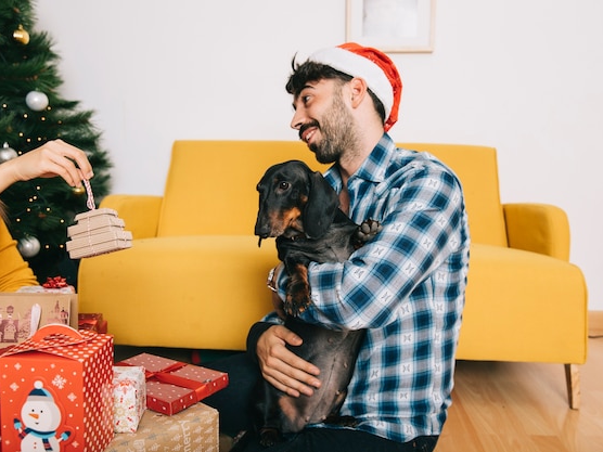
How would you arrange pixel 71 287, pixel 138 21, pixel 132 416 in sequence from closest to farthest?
pixel 132 416 → pixel 71 287 → pixel 138 21

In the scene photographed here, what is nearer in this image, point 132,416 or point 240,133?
point 132,416

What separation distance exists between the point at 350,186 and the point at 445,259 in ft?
1.14

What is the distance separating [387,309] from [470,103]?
226cm

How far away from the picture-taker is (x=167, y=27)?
289 centimetres

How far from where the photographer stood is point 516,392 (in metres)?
2.03

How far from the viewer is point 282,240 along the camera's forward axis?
3.95 feet

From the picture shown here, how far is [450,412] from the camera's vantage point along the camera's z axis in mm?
1830

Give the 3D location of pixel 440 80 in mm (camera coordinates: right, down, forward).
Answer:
(783, -816, 2844)

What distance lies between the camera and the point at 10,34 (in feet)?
8.06

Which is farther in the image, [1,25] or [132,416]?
[1,25]

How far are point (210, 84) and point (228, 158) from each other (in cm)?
59

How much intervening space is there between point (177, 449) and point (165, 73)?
2386 mm

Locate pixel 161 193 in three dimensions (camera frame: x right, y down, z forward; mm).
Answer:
(-842, -195, 3037)

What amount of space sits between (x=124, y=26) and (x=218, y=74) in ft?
2.00

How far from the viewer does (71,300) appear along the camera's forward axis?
1.10 m

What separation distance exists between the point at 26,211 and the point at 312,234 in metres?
1.88

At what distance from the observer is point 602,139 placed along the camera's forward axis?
112 inches

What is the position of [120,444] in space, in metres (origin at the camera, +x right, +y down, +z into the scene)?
(-0.34, 0.41, 0.96)

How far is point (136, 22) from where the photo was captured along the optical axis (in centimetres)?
291

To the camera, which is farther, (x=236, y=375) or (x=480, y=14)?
(x=480, y=14)

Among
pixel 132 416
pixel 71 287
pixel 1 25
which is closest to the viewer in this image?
pixel 132 416

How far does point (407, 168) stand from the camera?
1.12 metres
